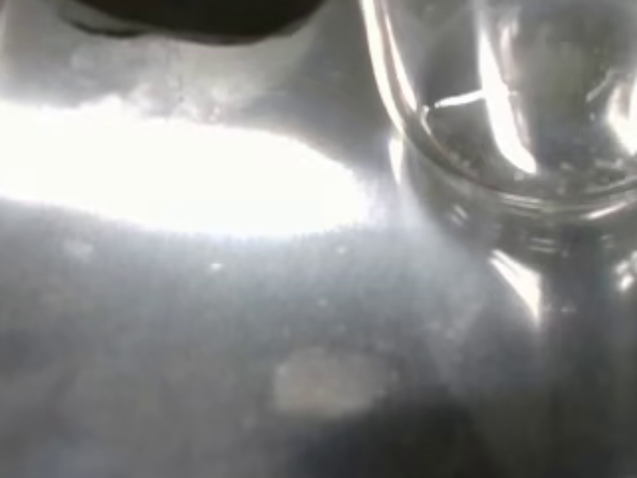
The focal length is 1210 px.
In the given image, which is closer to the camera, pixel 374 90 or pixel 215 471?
pixel 215 471

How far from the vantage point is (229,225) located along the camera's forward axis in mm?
159

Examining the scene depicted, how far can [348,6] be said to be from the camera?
0.177 metres

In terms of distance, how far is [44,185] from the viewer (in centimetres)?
16.8

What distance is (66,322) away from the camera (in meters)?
0.155

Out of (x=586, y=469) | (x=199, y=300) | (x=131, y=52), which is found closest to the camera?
(x=586, y=469)

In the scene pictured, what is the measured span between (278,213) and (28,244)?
0.033m

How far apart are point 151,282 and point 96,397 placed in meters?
0.017

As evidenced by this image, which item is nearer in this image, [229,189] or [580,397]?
[580,397]

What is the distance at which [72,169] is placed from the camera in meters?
0.169

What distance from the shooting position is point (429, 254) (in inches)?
5.96

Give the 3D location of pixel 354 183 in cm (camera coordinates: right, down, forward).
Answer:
(0.5, -0.7, 16.0)

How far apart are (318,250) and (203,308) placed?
0.053 feet

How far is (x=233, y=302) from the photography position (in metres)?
0.153

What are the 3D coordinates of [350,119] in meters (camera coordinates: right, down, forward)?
(0.004, -0.016, 0.166)

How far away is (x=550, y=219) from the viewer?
15.1 cm

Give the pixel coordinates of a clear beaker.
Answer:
(578, 14)

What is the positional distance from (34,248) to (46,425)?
26 mm
